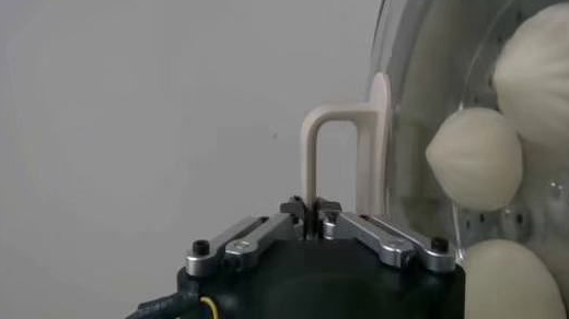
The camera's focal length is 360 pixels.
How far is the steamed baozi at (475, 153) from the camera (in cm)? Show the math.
Actual span ~ 7.3 cm
Edge pixels: (455, 112), (502, 206)
Span in pixels = sqrt((502 - 455)**2 + (206 - 112)**2) = 105 px
Depth = focal length * actual span / span in pixels = 360 * 7.3 / 105 = 25.0 cm
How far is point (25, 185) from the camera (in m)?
0.511
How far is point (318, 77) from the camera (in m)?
0.496
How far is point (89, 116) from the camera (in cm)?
49.2
